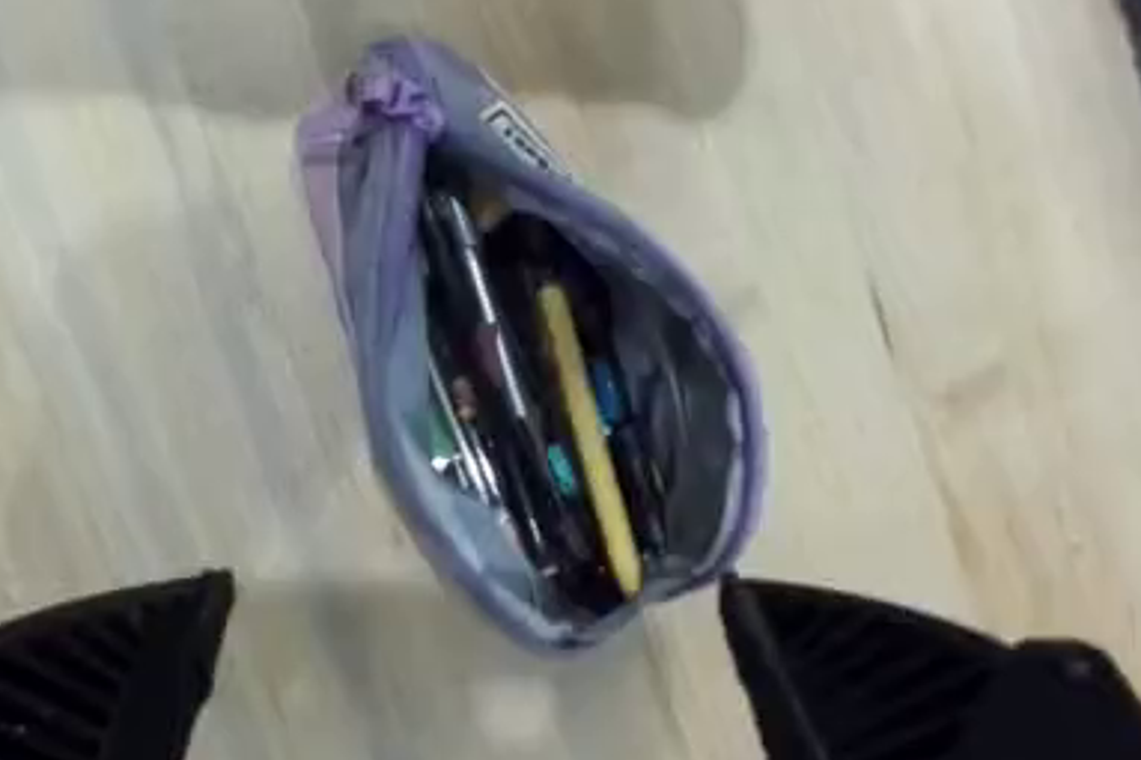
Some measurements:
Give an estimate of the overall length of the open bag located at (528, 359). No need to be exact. approx. 0.21 m
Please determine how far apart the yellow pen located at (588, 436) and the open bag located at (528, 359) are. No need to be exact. approx. 0.03 m
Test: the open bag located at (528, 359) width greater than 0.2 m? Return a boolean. false
